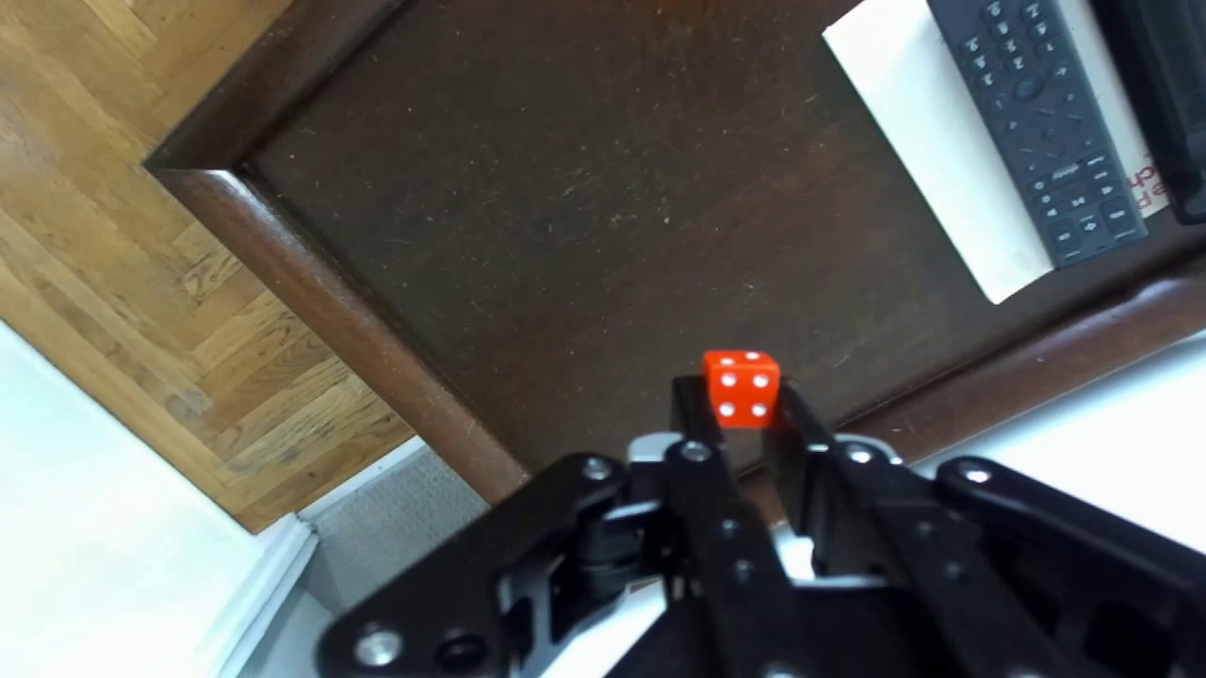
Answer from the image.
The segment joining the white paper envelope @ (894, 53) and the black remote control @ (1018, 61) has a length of 5.7 centimetres.
